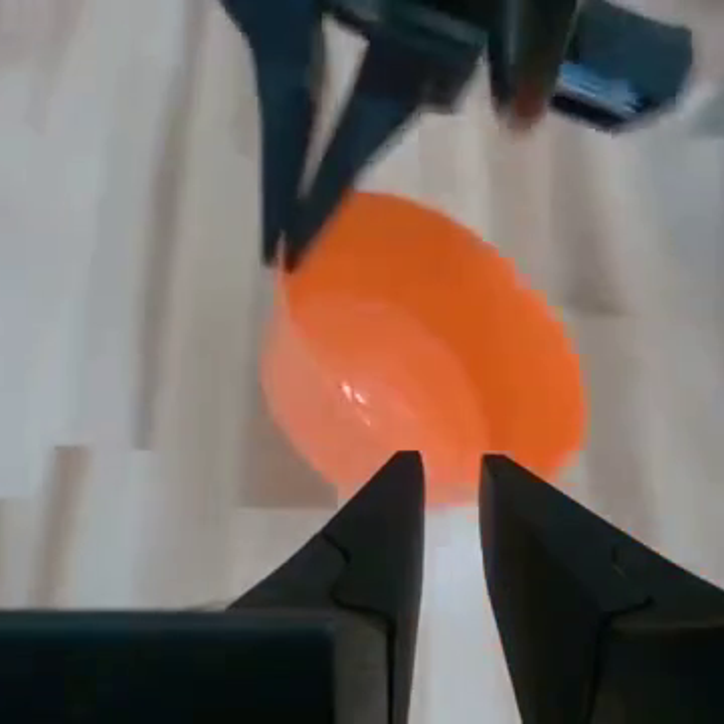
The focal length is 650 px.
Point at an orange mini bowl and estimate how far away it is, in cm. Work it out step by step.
Pixel: (419, 360)
Edges: (318, 471), (514, 274)
Apparent size = sqrt((514 - 318)^2 + (471 - 274)^2) = 278 px
Physical size ≈ 9.4 cm
Distance from the camera = focal length * physical size / apparent size = 650 * 9.4 / 278 = 22.0 cm
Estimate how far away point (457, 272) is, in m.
0.228
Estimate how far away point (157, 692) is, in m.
0.036
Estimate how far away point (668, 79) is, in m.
0.186
